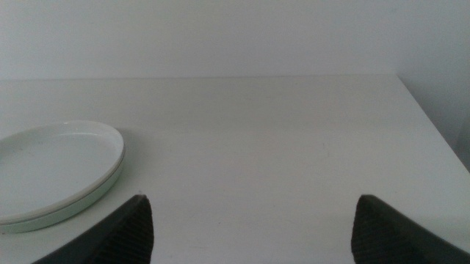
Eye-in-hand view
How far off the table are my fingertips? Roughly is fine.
162 mm

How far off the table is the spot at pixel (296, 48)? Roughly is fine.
52 mm

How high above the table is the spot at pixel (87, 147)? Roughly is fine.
0 mm

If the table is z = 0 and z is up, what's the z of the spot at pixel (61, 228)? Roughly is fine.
0 mm

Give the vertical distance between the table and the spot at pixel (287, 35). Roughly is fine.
75 mm

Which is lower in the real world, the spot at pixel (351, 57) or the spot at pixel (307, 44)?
The spot at pixel (351, 57)

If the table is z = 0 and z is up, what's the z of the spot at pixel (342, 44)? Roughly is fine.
59 mm

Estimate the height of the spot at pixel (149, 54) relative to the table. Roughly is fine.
40 mm

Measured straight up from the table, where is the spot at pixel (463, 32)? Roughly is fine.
82 mm

